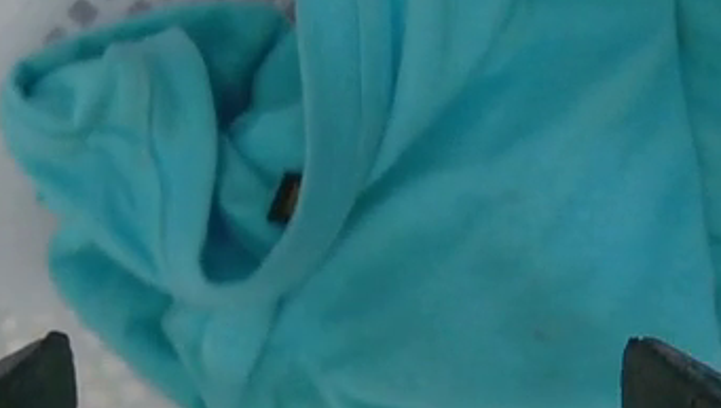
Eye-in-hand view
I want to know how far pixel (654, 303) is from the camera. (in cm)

23.8

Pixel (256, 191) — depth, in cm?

24.0

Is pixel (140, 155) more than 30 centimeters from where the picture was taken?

no

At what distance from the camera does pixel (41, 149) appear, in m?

0.242

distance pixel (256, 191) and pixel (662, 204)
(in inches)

4.2

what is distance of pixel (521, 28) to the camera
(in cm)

23.2

